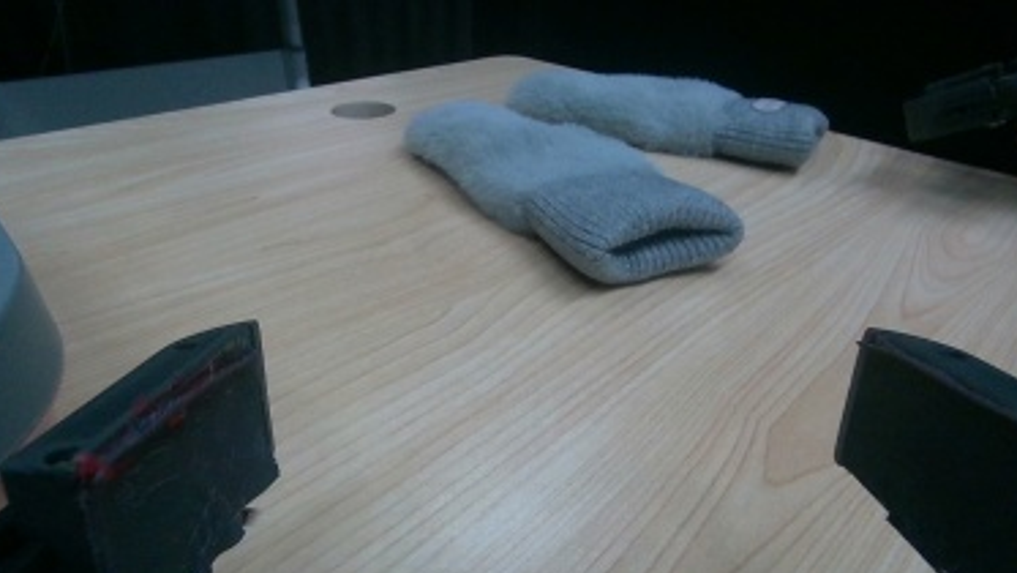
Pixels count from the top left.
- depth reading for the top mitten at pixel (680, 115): 15.5 inches.
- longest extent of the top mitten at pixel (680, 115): 8.3 inches.
